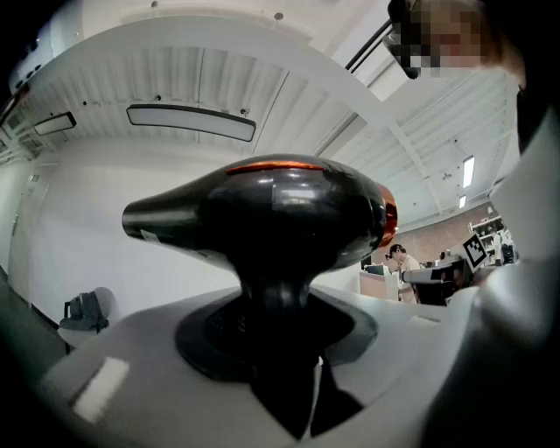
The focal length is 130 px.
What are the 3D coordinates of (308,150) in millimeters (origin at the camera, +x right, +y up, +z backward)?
(389, 979, -1641)

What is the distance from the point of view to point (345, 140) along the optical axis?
4.267 feet

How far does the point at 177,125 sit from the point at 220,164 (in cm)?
64.7

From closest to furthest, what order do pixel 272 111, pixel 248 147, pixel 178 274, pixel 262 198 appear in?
pixel 262 198 → pixel 178 274 → pixel 272 111 → pixel 248 147

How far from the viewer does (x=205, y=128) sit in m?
0.858

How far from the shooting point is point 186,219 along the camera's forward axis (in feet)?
0.208

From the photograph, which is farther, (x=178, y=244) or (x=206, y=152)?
(x=206, y=152)

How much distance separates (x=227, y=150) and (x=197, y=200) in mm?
1798

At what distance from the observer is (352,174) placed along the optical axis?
0.072 meters

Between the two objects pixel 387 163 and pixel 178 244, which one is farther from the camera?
pixel 387 163

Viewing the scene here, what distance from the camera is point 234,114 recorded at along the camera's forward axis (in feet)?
3.625

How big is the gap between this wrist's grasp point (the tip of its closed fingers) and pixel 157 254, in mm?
1318

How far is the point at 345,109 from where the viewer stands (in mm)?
1052

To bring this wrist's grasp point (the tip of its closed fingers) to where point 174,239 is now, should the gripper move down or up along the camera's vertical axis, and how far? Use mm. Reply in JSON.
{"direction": "up", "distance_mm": 43}

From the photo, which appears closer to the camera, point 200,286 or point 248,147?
point 200,286

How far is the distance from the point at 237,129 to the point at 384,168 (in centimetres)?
228.1

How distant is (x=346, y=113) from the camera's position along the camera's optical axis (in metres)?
1.087

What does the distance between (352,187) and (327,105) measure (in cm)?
158.6

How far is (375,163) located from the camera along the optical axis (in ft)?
5.613

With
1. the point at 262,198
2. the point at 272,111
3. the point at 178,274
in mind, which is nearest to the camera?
the point at 262,198

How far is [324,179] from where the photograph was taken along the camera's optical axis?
6.6 centimetres

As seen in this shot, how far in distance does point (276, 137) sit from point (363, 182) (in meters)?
1.713

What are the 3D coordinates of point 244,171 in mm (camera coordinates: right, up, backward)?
(-19, 28, -67)

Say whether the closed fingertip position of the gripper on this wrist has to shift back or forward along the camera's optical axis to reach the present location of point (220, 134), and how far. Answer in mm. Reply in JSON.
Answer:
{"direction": "forward", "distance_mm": 833}

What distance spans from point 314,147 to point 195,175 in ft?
4.890

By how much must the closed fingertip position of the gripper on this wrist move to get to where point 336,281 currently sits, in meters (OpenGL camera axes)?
(0.745, -0.724, -1.484)

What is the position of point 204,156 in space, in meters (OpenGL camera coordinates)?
(-0.878, 0.780, -1.323)
